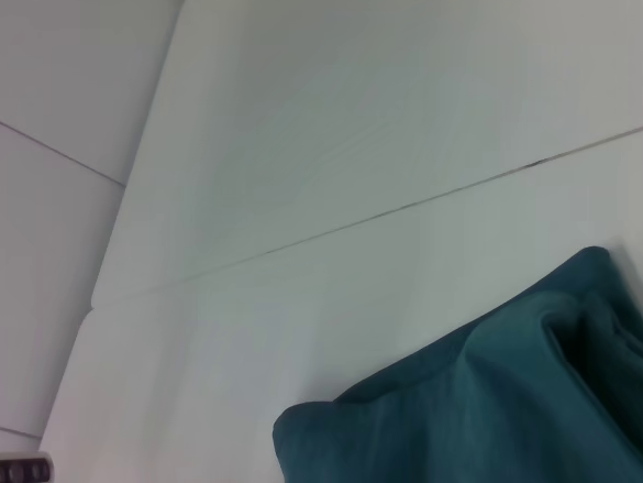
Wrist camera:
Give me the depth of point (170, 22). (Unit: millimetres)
About 1125 mm from the camera.
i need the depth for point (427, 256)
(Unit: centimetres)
Maybe 48.3 cm.
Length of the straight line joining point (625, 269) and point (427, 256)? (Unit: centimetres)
They're about 14.8 cm apart.
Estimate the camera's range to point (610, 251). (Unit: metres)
Estimated at 0.377 m.
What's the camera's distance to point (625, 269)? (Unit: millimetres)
366 mm or so.
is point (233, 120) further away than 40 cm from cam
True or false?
True.
